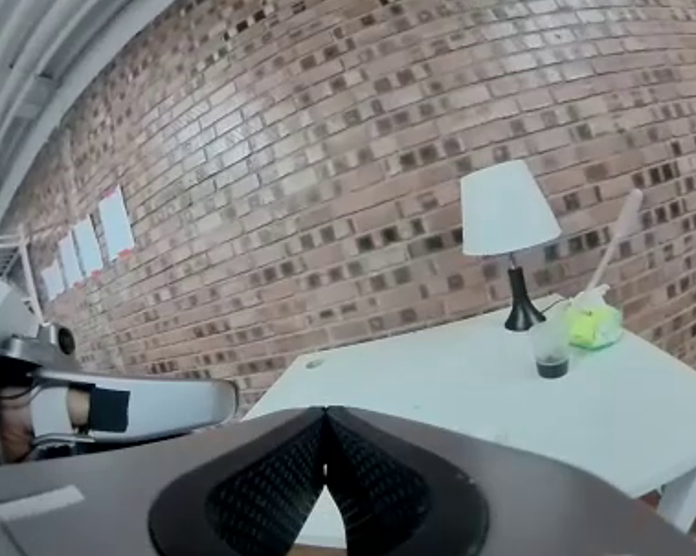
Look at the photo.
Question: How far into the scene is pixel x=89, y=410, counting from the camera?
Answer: The camera is 0.085 meters from pixel x=89, y=410.

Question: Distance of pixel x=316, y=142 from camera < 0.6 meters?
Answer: nope

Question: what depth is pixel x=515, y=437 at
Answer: Approximately 0.307 meters.

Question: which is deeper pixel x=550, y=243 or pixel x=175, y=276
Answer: Looks like pixel x=175, y=276.

